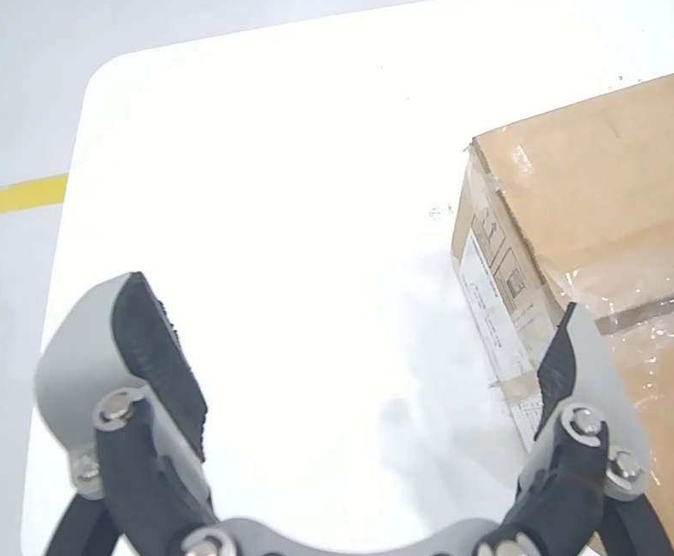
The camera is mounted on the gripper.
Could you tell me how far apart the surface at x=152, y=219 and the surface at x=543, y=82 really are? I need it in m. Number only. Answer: 0.436
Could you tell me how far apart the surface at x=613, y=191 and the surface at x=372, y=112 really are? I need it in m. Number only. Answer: 0.295
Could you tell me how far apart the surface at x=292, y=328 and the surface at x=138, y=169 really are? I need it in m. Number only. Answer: 0.262
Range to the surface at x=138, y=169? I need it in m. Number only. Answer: 0.464
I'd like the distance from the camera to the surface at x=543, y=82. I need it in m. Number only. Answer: 0.414
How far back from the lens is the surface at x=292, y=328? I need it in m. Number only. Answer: 0.376
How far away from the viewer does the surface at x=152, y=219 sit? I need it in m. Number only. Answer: 0.439
